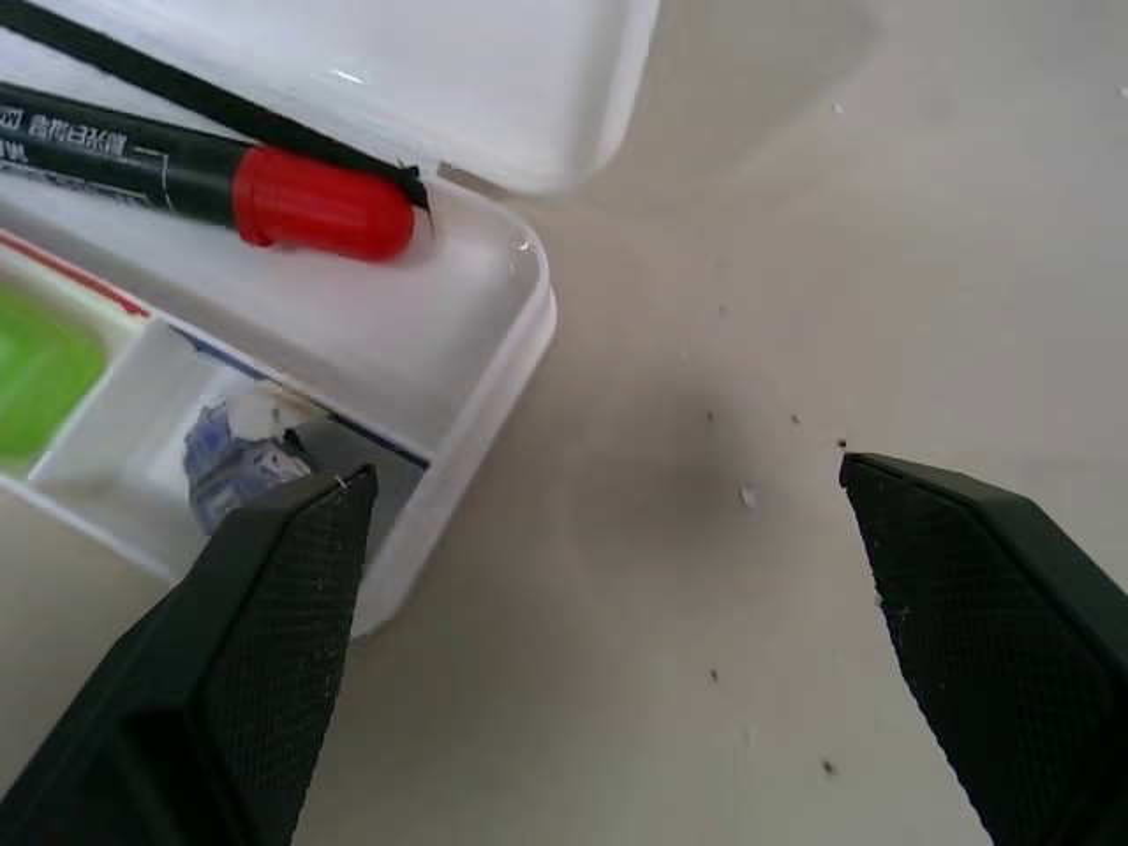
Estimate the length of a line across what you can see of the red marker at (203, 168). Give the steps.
Actual size ≈ 1.6 cm
Edges: (192, 216), (212, 136)
Size in pixels = √((212 - 192)² + (216 - 136)²) = 82 px
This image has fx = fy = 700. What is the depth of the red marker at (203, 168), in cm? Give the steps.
Distance from the camera = focal length × actual size / size in pixels = 700 × 1.6 / 82 = 13.7 cm
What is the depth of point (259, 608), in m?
0.065
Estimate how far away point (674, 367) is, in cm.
14.2
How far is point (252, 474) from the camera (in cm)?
11.8
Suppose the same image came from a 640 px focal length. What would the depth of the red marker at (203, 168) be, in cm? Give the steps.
Distance from the camera = focal length × actual size / size in pixels = 640 × 1.6 / 82 = 12.5 cm
